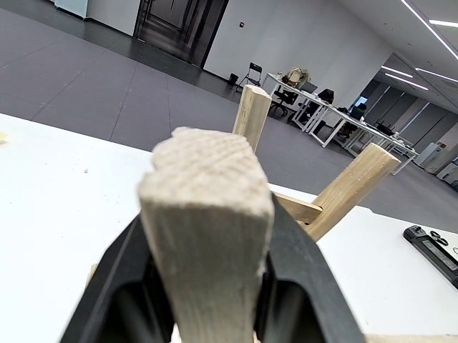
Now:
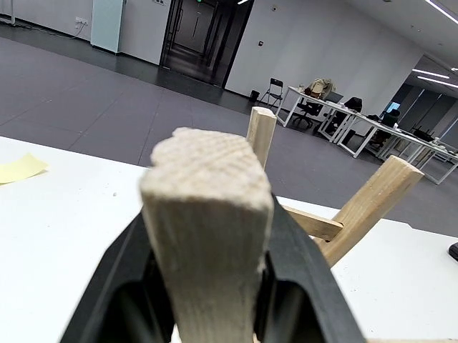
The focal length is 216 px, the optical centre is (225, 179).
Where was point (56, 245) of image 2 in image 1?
[22, 224]
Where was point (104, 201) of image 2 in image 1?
[75, 178]
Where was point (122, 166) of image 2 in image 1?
[93, 142]
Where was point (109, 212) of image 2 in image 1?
[81, 190]
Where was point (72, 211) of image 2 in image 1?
[38, 188]
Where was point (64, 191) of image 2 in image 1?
[28, 165]
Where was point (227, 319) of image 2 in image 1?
moved
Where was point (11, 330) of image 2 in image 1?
out of view
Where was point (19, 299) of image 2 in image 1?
out of view
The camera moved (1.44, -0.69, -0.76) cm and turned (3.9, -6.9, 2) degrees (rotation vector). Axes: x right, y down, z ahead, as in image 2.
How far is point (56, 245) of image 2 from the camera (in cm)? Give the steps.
In image 1: (22, 224)
Lens distortion: small
Without the rotation = (22, 224) rotated by (-3.9, 6.9, -2) degrees = (65, 241)
Parallax in x = 65 - 56 = 9 px, too small to triangulate
Estimated depth ≈ 27.0 cm
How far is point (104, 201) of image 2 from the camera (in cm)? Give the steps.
In image 1: (75, 178)
Lens distortion: small
Without the rotation = (75, 178) rotated by (-3.9, 6.9, -2) degrees = (111, 197)
Parallax in x = 111 - 104 = 7 px, too small to triangulate
Estimated depth ≈ 35.3 cm
